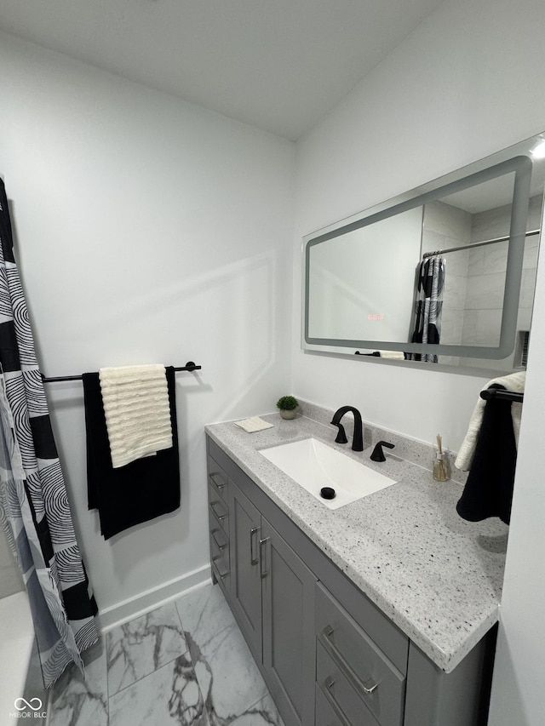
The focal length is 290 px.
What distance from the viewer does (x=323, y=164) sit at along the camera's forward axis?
145 centimetres

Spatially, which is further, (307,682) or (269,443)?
(269,443)

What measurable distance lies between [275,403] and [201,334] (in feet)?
1.98

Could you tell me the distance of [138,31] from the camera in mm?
1011

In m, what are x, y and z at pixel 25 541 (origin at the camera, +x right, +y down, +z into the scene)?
(-0.88, 0.64, 1.04)

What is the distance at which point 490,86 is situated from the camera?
0.84 metres

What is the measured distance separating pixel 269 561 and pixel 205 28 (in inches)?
72.3

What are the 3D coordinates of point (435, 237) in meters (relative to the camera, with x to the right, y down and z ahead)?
(0.56, -0.43, 1.00)

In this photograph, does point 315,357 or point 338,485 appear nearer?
point 338,485

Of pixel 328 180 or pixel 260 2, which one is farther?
pixel 328 180

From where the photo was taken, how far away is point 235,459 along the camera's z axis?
45.9 inches

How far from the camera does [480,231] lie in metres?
0.89

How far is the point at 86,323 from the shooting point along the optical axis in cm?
122

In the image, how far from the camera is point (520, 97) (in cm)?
79

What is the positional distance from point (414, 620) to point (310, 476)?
742mm

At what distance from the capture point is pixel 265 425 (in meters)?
1.50

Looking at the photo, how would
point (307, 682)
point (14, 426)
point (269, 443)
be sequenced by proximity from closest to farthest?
point (307, 682) < point (14, 426) < point (269, 443)

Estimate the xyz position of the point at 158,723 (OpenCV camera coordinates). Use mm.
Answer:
(-405, 1285, 1042)

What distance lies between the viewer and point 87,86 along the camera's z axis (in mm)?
1137

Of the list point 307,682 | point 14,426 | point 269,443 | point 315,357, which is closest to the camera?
point 307,682

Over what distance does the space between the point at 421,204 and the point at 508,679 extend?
125cm

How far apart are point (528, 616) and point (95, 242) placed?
1663mm

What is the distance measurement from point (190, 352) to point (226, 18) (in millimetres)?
1220
